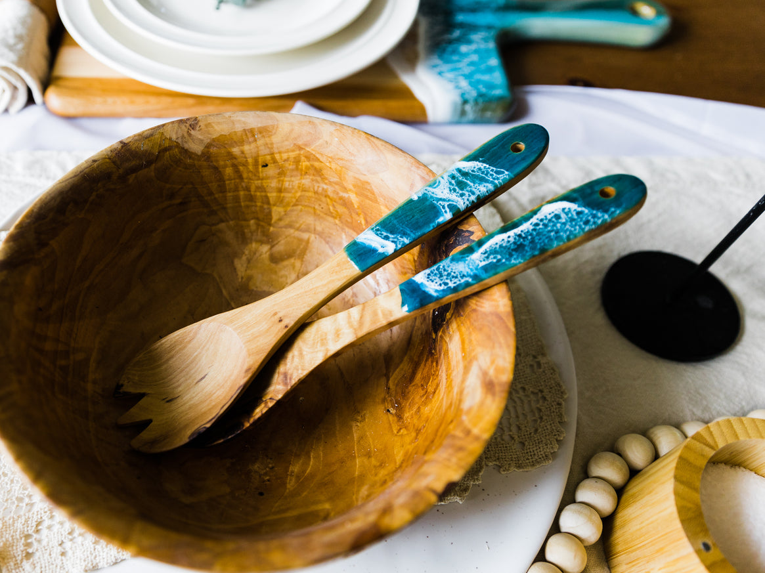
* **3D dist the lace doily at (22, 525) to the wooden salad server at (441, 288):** 23.5 centimetres.
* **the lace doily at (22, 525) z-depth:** 38.1 centimetres.
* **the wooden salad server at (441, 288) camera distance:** 36.8 centimetres.
